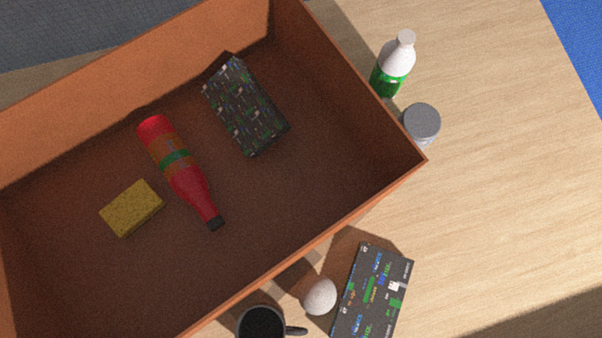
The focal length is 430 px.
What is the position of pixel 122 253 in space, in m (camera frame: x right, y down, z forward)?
(-0.317, 0.149, 0.778)

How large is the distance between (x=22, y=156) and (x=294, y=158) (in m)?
0.460

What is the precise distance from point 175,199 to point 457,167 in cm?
54.6

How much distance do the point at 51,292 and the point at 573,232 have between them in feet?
3.124

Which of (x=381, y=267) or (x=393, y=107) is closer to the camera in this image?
(x=381, y=267)

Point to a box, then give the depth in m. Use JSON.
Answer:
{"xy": [245, 108], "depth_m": 0.792}

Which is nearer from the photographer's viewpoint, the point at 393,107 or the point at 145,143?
the point at 145,143

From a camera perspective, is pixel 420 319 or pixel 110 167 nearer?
pixel 420 319

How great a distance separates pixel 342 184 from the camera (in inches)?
32.36

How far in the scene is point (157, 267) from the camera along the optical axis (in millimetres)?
773

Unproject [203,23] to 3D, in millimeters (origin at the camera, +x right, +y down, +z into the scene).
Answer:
(-160, -238, 708)

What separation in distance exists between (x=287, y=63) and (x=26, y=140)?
0.479m

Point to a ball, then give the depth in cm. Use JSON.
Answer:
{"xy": [317, 294], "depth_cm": 70.8}

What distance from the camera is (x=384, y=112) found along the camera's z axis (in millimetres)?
637

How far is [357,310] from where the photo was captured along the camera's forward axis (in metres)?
0.734

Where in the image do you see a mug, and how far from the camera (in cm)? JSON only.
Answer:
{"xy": [263, 331], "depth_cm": 75.0}

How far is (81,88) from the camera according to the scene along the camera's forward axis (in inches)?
26.27

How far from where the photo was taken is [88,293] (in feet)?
2.490

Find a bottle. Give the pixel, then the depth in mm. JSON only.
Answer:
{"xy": [179, 167], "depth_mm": 759}

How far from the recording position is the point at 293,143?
33.05 inches

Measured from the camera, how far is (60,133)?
733mm
